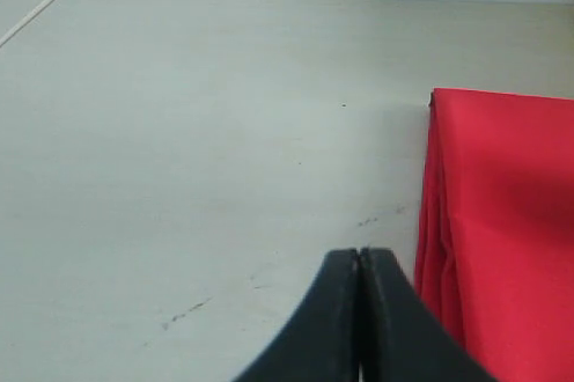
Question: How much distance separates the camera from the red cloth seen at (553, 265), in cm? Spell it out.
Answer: Thirty-two centimetres.

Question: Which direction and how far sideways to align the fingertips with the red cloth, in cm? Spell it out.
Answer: Right eleven centimetres.

